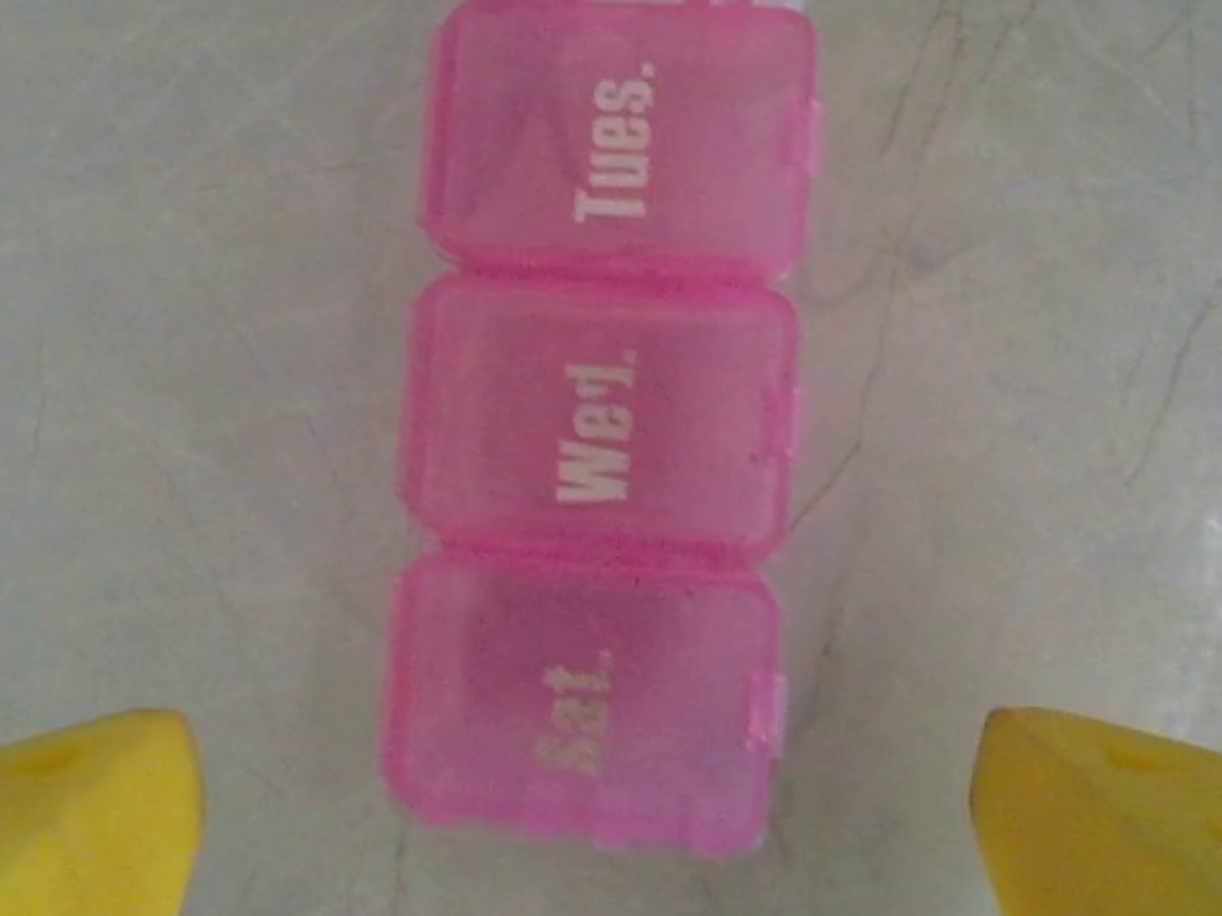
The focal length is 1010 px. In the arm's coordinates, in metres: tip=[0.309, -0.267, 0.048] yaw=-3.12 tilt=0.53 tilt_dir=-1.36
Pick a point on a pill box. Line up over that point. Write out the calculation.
Pill box: pixel (595, 702)
Going straight down, the gripper lands at: (593, 743)
Gap right in the image ≈ 0.000 m
Gap up in the image ≈ 0.004 m
Image right, in the arm's axes = (cos(yaw), sin(yaw)) = (cos(-3.12), sin(-3.12)) = (-1.000, -0.022)
Image up, in the arm's axes = (-sin(yaw), cos(yaw)) = (0.022, -1.000)
Move = gap right × image right + gap up × image up = 0.000 × (-1.000, -0.022) + 0.004 × (0.022, -1.000) = (0.000, -0.004) m
Goal = tip + move = (0.309, -0.267) + (0.000, -0.004) = (0.309, -0.271) m
Distance to move = √(0.000² + (-0.004)²) = 0.004 m
Lined up to begin with (within 0.02 m)? 0.004 < 0.02, so yes
